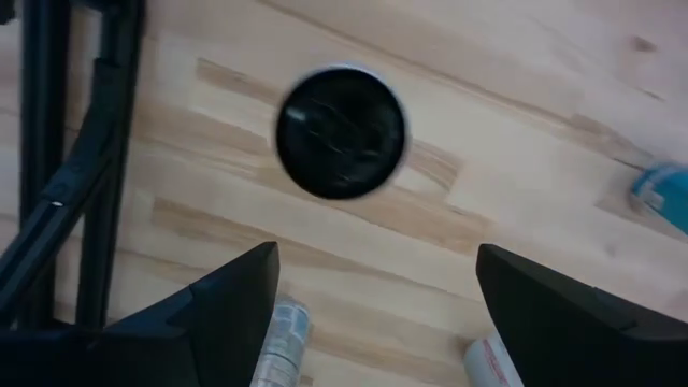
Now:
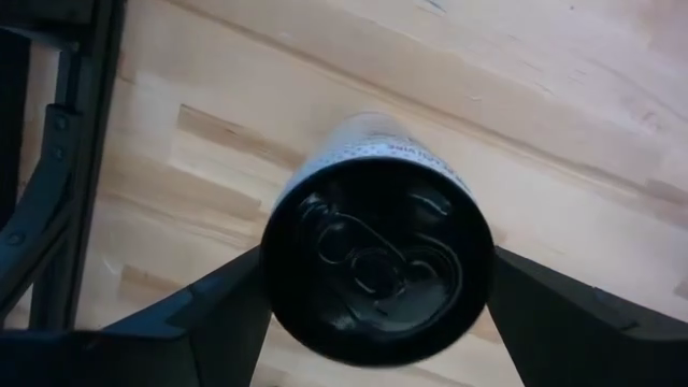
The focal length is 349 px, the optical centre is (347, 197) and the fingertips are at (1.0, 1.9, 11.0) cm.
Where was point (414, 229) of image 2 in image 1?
[368, 120]
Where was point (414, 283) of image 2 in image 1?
[367, 150]
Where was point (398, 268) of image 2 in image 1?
[357, 139]
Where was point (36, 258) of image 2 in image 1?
[91, 186]
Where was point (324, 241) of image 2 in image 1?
[310, 121]
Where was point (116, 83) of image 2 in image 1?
[144, 41]
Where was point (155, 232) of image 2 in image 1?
[180, 167]
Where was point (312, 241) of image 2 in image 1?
[303, 120]
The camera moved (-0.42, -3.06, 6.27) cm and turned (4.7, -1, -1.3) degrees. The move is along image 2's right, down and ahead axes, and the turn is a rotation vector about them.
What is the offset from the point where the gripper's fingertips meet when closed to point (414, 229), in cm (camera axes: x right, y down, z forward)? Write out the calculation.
In image 1: (368, 120)
Lens distortion: small
With the camera's turn undone = (368, 120) rotated by (-4.7, 1, 1.3) degrees = (375, 150)
Shift in y = 150 − 229 = -79 px
Pixels from centre = 150 − 197 = -47 px
Depth = (focal length × move down − pixels from centre × move ahead) ÷ shift = (349 × (-3.06) − (-47) × 6.27) ÷ (-79) = (-1067.94 − (-294.69)) ÷ (-79) = -773.25 ÷ (-79) = 9.8 cm
Right of the camera = (x − centre x) × depth ÷ focal length = (414 − 347) × 9.8 ÷ 349 = 1.9 cm
Down from the camera = (y − centre y) × depth ÷ focal length = (229 − 197) × 9.8 ÷ 349 = 0.9 cm
From the fingertips = (right, down, depth) − fingertips = (1.9, 0.9, 9.8) − (1.0, 1.9, 11.0) = (0.9, -1.0, -1.2) cm
Would the fingertips close on that exact spot? maybe
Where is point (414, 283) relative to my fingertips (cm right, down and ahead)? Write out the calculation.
In image 1: (367, 150)
Lens distortion: small
With the camera's turn undone = (367, 150) rotated by (-4.7, 1, 1.3) degrees = (374, 179)
Shift in y = 179 − 283 = -104 px
Pixels from centre = 179 − 197 = -18 px
Depth = (focal length × move down − pixels from centre × move ahead) ÷ shift = (349 × (-3.06) − (-18) × 6.27) ÷ (-104) = (-1067.94 − (-112.86)) ÷ (-104) = -955.08 ÷ (-104) = 9.2 cm
Right of the camera = (x − centre x) × depth ÷ focal length = (414 − 347) × 9.2 ÷ 349 = 1.8 cm
Down from the camera = (y − centre y) × depth ÷ focal length = (283 − 197) × 9.2 ÷ 349 = 2.3 cm
From the fingertips = (right, down, depth) − fingertips = (1.8, 2.3, 9.2) − (1.0, 1.9, 11.0) = (0.8, 0.4, -1.8) cm
Would the fingertips close on that exact spot? yes
